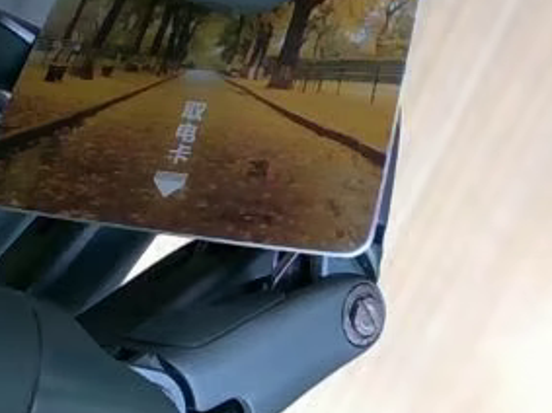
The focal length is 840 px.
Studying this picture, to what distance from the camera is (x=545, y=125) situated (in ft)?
0.92

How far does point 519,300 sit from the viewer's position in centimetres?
31.2

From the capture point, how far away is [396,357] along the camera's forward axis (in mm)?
299

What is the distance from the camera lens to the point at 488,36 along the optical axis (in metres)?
0.25

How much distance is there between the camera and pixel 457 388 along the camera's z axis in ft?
1.05

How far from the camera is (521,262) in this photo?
0.30 metres

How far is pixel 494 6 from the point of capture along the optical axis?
250mm

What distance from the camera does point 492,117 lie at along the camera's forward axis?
268mm
